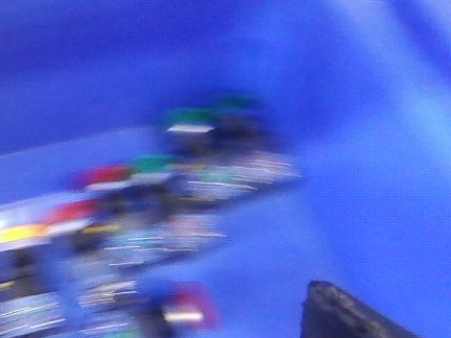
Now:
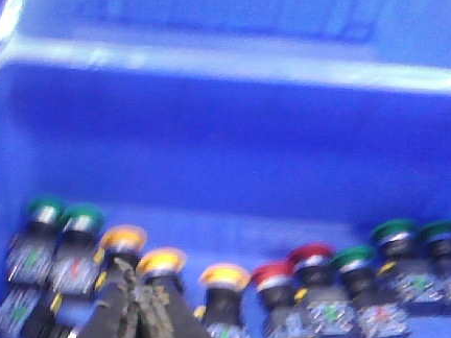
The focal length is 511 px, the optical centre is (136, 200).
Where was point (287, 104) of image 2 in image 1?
[7, 21]
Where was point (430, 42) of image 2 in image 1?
out of view
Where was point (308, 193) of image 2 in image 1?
[89, 108]
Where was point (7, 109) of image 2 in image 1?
out of view
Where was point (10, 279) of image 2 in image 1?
out of view
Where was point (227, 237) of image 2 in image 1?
[16, 179]
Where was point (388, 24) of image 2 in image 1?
out of view
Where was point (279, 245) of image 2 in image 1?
[77, 172]
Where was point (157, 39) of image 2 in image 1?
out of view
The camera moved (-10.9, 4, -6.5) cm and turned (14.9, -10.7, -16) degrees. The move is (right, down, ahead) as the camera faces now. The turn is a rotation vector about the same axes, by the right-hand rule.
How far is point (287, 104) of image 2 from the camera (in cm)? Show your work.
In image 1: (7, 21)
Lens distortion: small
With the camera's turn undone = (7, 21) rotated by (-14.9, 10.7, 16) degrees = (141, 148)
Disparity in x = 141 - 287 = -146 px
Pixels from centre = 141 - 136 = 5 px
Depth = (focal length * move right - pixels from centre * move ahead) / disparity = (511 * (-10.9) - 5 * (-6.5)) / (-146) = (-5569.9 - (-32.5)) / (-146) = -5537.4 / (-146) = 37.9 cm
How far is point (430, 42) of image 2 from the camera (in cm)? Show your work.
In image 1: out of view, so can't triangulate
Estimated depth ≈ 53.7 cm
